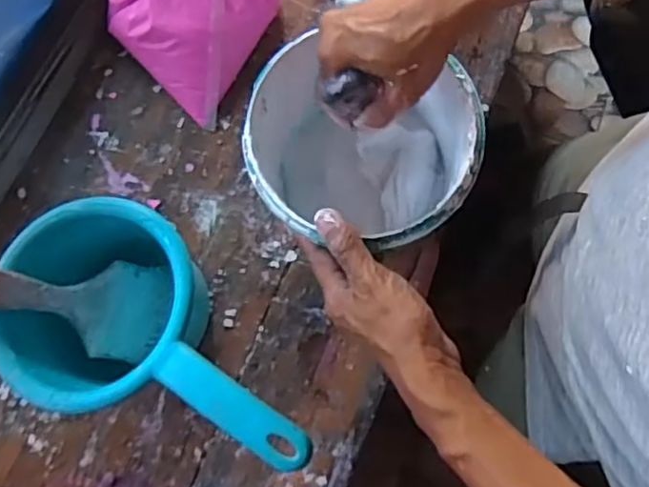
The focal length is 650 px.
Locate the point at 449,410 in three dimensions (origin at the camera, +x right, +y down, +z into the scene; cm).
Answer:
(7.1, 9.0, 37.8)

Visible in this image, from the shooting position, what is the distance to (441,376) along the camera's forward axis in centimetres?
39.1

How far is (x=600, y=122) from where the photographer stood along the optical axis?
137.6 centimetres

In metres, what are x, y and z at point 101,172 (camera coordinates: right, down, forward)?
(-0.214, -0.071, 0.642)

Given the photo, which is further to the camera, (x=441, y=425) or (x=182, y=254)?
(x=182, y=254)

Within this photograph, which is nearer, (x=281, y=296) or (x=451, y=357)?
(x=451, y=357)

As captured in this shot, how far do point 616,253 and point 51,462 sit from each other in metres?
0.501

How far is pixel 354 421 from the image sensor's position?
587mm

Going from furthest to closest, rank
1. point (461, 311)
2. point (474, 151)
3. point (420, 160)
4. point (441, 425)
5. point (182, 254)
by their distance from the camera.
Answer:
point (461, 311), point (420, 160), point (182, 254), point (474, 151), point (441, 425)

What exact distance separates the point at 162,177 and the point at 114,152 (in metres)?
0.057

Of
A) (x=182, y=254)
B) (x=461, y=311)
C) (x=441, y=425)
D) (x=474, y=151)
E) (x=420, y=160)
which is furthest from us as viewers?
(x=461, y=311)

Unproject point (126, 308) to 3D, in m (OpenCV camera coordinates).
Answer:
(-0.164, 0.050, 0.573)

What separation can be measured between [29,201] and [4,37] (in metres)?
0.155

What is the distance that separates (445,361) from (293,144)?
0.263 metres

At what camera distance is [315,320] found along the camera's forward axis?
1.962 ft

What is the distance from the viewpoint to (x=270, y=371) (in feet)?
1.949

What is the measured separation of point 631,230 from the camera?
0.319 m

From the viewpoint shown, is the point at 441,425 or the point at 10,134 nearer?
the point at 441,425

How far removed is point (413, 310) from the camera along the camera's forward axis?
1.318 feet

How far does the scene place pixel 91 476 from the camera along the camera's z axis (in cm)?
60.0

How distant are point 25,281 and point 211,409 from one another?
168 mm

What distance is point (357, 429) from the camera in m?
0.586

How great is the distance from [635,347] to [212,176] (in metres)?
0.428
